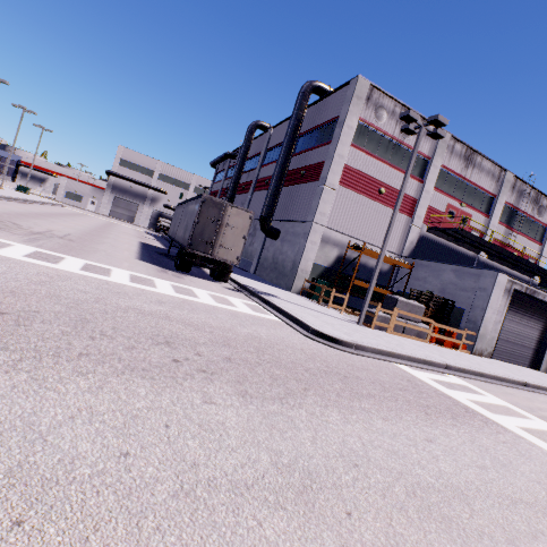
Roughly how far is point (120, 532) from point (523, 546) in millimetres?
3858

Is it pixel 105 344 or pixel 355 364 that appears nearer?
pixel 105 344

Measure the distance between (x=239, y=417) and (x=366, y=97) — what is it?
2477 centimetres

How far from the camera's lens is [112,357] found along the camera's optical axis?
527cm

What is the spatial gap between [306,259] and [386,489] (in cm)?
2049

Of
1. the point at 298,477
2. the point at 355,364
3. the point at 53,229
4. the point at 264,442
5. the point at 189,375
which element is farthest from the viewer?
the point at 53,229

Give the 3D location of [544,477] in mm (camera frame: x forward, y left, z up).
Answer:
(5534, -4326, -3246)

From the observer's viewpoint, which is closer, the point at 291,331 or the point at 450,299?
the point at 291,331

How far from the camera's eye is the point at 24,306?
20.8 feet

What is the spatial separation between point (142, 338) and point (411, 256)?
979 inches

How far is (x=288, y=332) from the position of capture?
36.7ft

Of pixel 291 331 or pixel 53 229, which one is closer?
pixel 291 331

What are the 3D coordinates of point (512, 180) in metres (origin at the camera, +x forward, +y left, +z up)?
(30.30, -20.79, 8.07)

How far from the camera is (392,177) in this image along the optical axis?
25.8 metres

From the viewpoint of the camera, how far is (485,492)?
176 inches

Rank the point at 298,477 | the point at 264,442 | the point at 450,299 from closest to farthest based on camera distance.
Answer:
the point at 298,477 < the point at 264,442 < the point at 450,299

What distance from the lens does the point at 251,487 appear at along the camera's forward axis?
3266 mm

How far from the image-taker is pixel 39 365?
441cm

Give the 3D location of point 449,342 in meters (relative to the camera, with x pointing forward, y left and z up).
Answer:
(19.07, -9.54, -3.72)

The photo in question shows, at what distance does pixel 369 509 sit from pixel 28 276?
833 cm

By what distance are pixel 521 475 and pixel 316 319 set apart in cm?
906

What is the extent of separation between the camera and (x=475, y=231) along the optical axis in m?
29.5

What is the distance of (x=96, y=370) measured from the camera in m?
4.70
